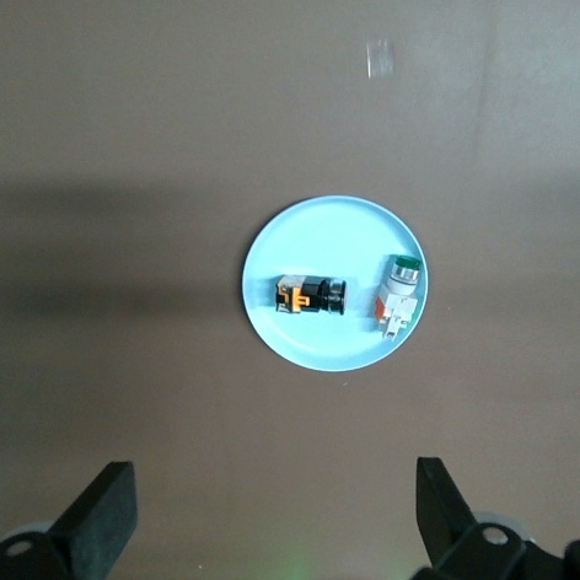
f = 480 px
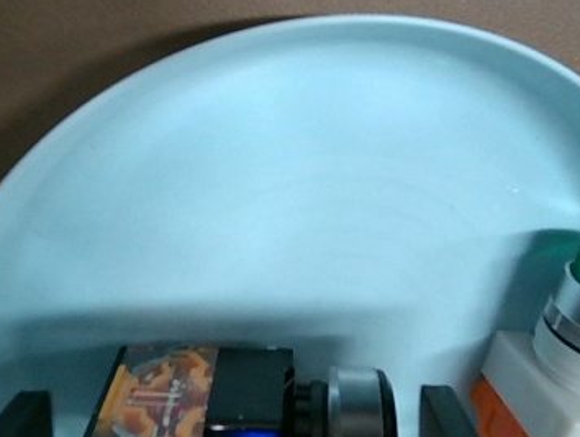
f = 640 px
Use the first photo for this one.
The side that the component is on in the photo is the right.
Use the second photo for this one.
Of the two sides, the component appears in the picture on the left.
